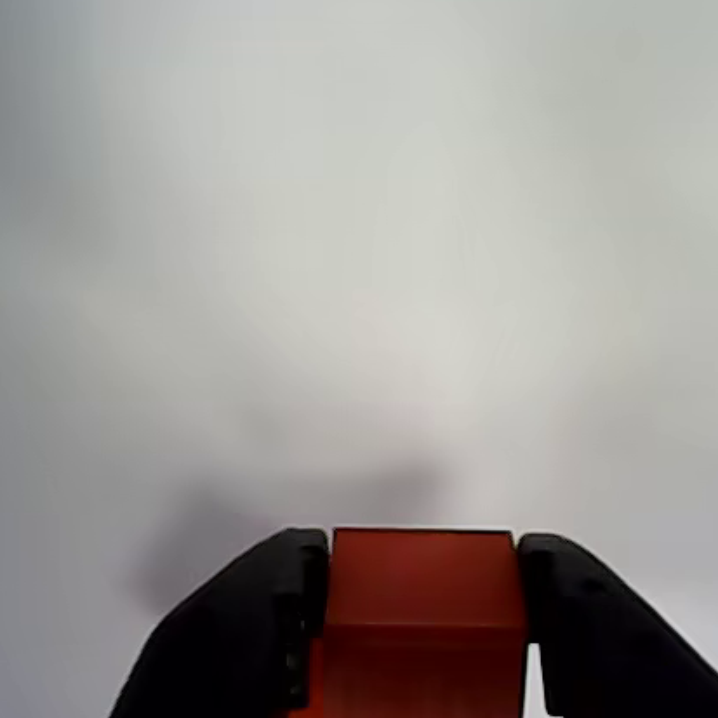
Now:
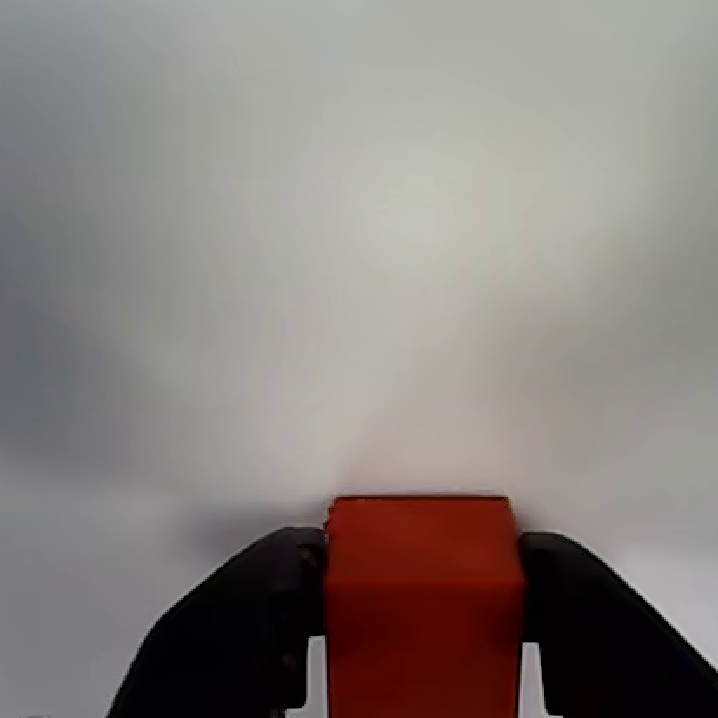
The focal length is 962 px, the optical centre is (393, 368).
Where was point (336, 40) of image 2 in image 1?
[484, 349]
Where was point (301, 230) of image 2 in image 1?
[392, 465]
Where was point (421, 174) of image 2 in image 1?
[494, 463]
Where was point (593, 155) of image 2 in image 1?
[613, 493]
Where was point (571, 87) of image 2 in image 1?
[623, 444]
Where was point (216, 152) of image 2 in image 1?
[358, 386]
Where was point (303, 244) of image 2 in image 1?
[388, 474]
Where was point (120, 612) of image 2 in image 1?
[110, 654]
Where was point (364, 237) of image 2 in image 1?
[433, 487]
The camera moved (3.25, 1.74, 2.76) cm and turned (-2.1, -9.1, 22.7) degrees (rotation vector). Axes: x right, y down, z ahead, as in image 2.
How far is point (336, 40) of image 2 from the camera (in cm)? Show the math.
In image 1: (484, 349)
Lens distortion: too large to triangulate
Estimated depth ≈ 8.8 cm
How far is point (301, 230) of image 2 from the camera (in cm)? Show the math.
In image 1: (392, 465)
Lens distortion: small
With the camera's turn undone = (392, 465) rotated by (2.1, 9.1, -22.7) degrees = (573, 394)
Parallax in x = 573 - 301 = 272 px
Pixels from centre = 573 - 393 = 180 px
Depth = (focal length * move right - pixels from centre * move ahead) / parallax = (962 * 3.25 - 180 * 2.76) / 272 = (3126.5 - 496.8) / 272 = 2629.7 / 272 = 9.7 cm
